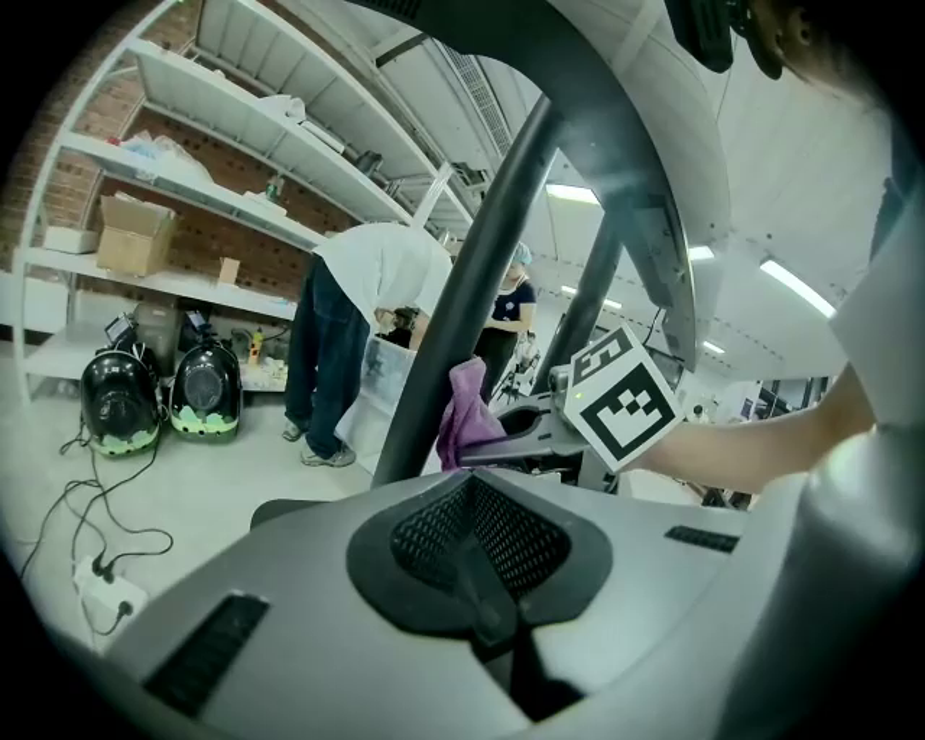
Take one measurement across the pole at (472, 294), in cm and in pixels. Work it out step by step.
Actual size ≈ 4.3 cm
Edge pixels: (447, 284), (491, 303)
Apparent size = sqrt((491 - 447)^2 + (303 - 284)^2) = 48 px
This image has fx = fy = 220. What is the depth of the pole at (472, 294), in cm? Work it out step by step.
Depth = focal length * actual size / apparent size = 220 * 4.3 / 48 = 19.7 cm
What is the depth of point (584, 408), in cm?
12.3
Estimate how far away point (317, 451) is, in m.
0.833
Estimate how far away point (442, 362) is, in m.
0.195
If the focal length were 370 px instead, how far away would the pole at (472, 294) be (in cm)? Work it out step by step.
Depth = focal length * actual size / apparent size = 370 * 4.3 / 48 = 33.1 cm
